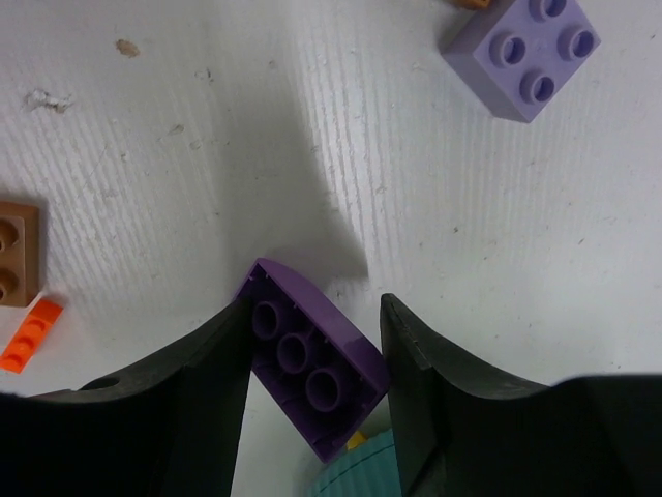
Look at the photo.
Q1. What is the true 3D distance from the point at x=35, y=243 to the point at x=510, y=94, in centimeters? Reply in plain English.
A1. Estimated: 15.4 centimeters.

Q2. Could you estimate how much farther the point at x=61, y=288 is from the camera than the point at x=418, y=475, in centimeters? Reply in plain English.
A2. The point at x=61, y=288 is farther by 5.6 centimeters.

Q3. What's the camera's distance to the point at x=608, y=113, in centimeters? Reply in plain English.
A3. Depth: 15.5 centimeters.

